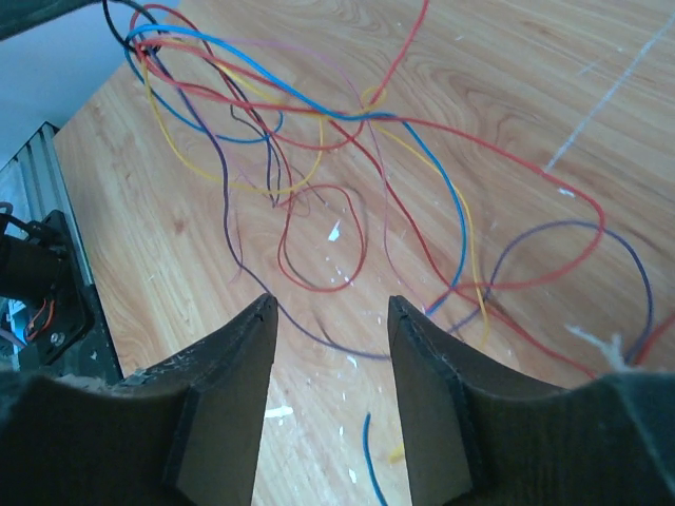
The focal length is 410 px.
[request] please estimate depth for pixel (56, 109)
Report lengths in mm.
[reply] 631 millimetres.
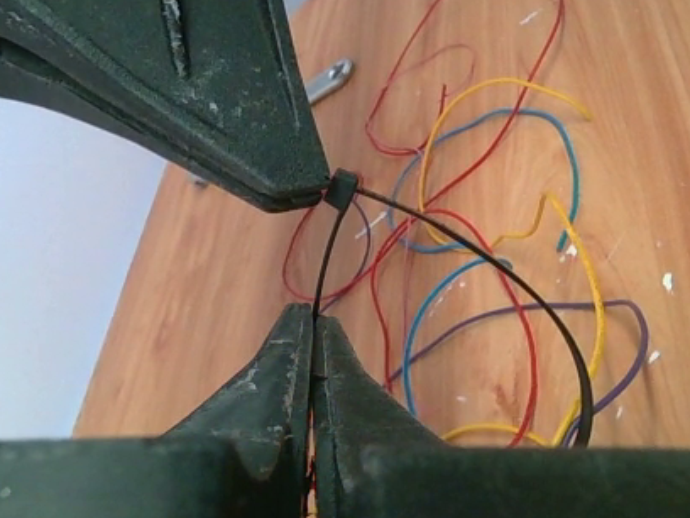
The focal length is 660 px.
[request] please estimate depth for pixel (489, 356)
Report lengths in mm.
[reply] 269 millimetres.
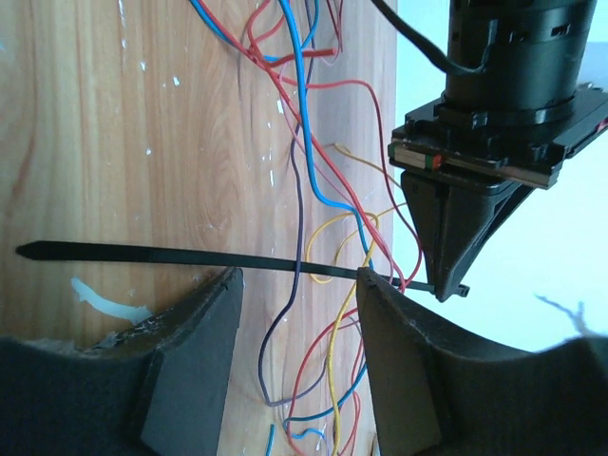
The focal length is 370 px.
[request] please estimate depth for pixel (303, 293)
Report lengths in mm.
[reply] 242 millimetres.
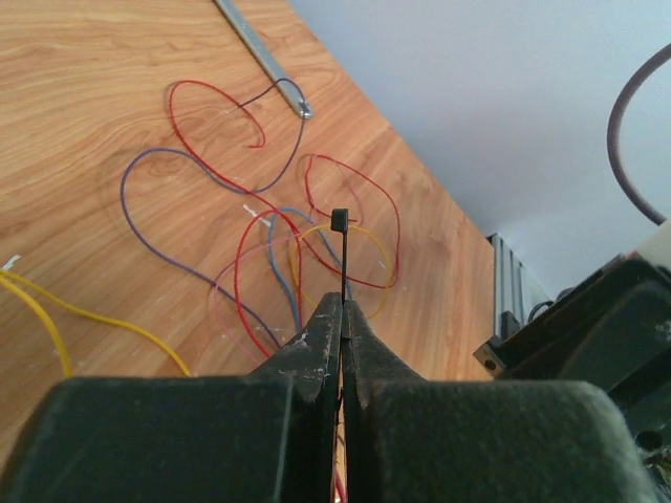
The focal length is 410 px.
[request] please estimate depth for pixel (88, 333)
Report lengths in mm.
[reply] 185 millimetres.
